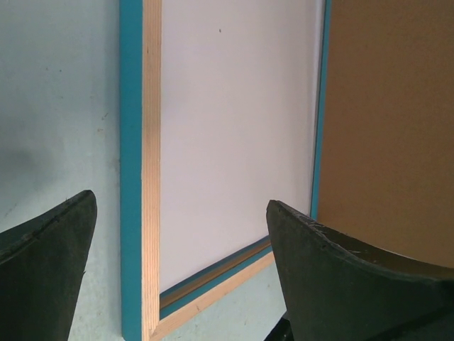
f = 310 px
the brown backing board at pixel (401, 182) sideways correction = Right 25.9 centimeters
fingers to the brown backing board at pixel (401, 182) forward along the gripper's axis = 13.3 centimeters
